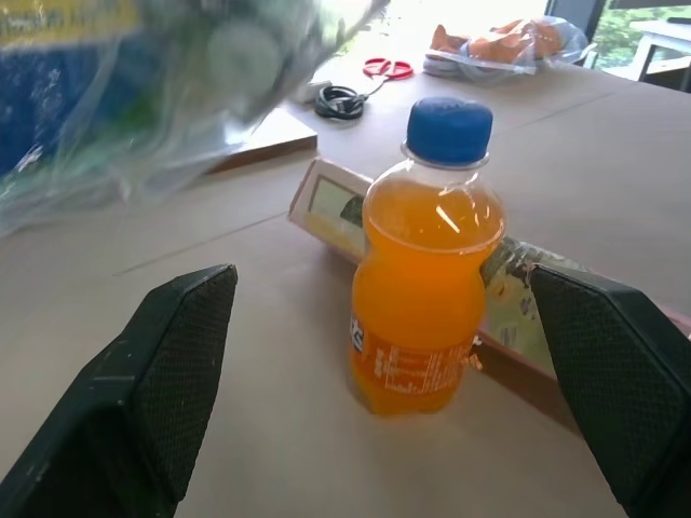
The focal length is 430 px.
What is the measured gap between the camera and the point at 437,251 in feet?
0.483

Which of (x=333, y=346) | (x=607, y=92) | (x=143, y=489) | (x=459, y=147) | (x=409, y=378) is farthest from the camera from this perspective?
(x=607, y=92)

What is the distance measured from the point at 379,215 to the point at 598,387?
96 mm

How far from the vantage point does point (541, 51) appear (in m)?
0.644

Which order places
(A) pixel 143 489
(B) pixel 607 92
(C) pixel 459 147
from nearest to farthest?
(A) pixel 143 489 → (C) pixel 459 147 → (B) pixel 607 92

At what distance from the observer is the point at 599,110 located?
0.574m

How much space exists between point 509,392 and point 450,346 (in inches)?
2.89

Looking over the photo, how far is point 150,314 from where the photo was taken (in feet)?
0.231

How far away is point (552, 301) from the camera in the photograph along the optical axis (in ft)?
0.298

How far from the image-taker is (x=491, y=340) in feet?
0.683

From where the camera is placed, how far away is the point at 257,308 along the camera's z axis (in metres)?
0.264

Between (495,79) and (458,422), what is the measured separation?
57.2cm

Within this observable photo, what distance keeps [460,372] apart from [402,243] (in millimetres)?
78

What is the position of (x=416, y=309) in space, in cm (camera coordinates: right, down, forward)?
(2.7, 1.9, 16.5)

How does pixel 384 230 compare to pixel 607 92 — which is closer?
pixel 384 230

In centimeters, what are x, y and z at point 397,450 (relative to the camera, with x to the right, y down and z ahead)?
(2.4, 8.8, 19.7)

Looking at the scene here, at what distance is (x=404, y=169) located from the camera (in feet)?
0.508

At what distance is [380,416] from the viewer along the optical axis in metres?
0.210

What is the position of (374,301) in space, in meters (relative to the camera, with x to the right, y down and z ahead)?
(0.012, 0.017, 0.174)

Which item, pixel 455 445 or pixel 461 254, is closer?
pixel 461 254

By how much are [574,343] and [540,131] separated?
0.492 metres

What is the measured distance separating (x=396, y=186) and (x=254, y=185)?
0.820ft

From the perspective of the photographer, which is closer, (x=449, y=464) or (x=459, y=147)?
(x=459, y=147)
